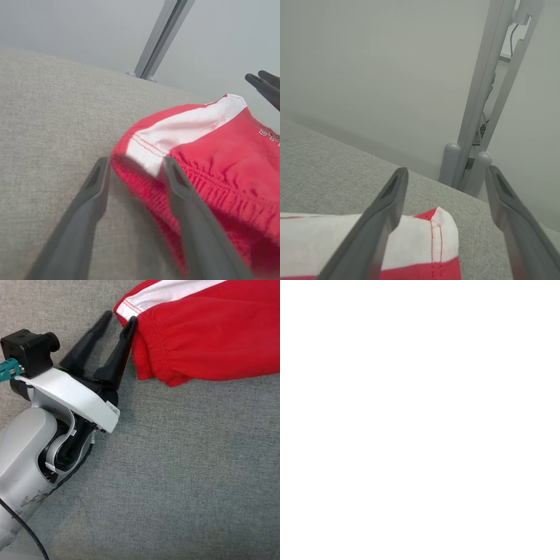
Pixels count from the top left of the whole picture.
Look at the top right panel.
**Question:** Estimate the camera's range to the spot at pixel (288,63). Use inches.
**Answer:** About 23.0 inches from the camera.

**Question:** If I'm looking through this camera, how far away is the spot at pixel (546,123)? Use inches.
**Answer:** Roughly 13.0 inches from the viewpoint.

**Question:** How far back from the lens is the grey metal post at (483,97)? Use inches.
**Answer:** 14.6 inches.

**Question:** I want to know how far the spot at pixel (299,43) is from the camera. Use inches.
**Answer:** About 21.7 inches from the camera.

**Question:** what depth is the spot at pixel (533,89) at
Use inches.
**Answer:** Its depth is about 12.6 inches.

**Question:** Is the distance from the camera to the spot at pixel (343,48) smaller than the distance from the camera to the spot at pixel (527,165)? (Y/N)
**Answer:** N

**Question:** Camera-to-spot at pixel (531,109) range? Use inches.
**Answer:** The camera is 13.2 inches from the spot at pixel (531,109).

